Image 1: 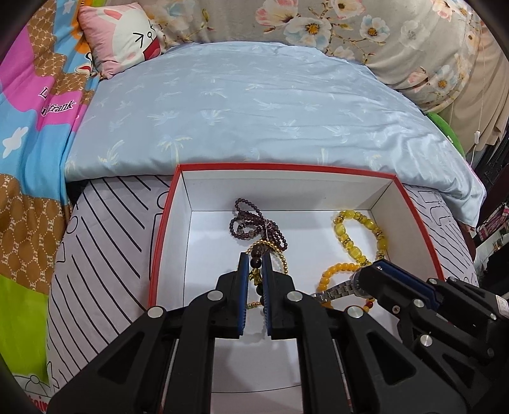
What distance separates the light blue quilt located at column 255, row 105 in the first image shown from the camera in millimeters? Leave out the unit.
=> 284
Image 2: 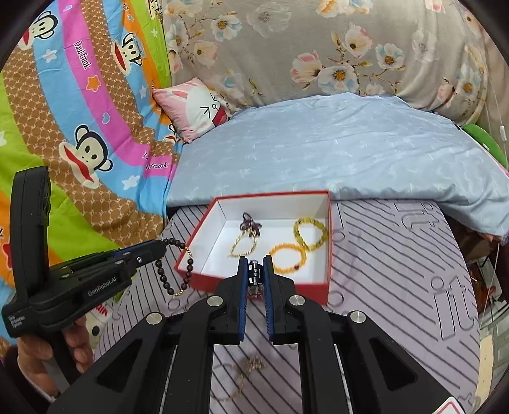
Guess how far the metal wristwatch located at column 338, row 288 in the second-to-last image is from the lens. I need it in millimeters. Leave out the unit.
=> 137
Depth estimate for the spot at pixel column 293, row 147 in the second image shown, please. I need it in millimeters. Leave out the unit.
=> 561
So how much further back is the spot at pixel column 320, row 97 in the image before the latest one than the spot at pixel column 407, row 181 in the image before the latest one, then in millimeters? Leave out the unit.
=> 97
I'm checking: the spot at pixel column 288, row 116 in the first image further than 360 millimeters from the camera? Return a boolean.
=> False
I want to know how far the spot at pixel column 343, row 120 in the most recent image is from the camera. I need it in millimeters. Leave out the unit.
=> 659
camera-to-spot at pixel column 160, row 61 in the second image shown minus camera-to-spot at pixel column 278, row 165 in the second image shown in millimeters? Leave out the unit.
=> 210
